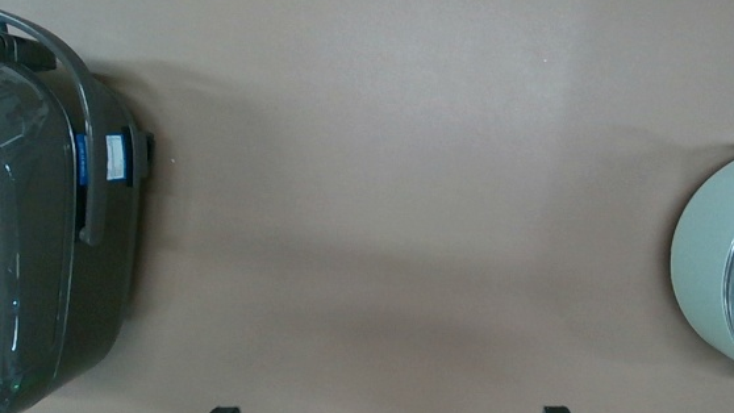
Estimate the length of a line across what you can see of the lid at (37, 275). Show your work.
Physical span ≈ 29.1 cm
Endpoints: (37, 78), (37, 397)
Apparent span = 397 - 78 = 319 px
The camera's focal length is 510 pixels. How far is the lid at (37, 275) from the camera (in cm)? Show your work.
Depth = focal length × physical span / apparent span = 510 × 29.1 / 319 = 46.5 cm
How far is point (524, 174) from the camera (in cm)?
57.8
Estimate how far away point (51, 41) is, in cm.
43.4
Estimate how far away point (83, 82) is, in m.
0.44
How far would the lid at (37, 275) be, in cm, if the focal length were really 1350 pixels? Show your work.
Depth = focal length × physical span / apparent span = 1350 × 29.1 / 319 = 123.2 cm
